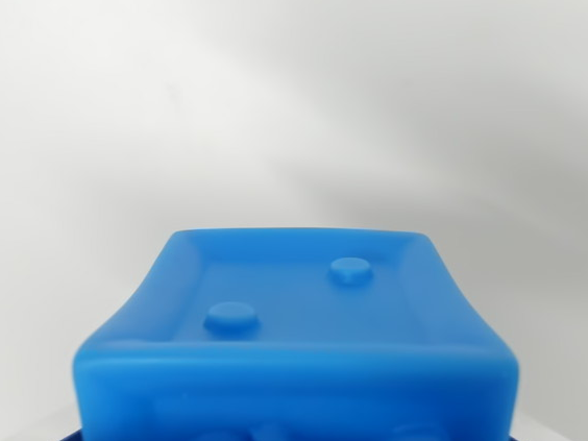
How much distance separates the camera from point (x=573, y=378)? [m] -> 0.216m
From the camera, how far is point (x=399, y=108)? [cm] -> 19.1cm
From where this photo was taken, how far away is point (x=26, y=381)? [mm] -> 222mm
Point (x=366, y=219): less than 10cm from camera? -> no
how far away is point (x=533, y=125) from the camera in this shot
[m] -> 0.191m
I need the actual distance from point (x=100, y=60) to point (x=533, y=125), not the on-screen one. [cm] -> 15.6cm
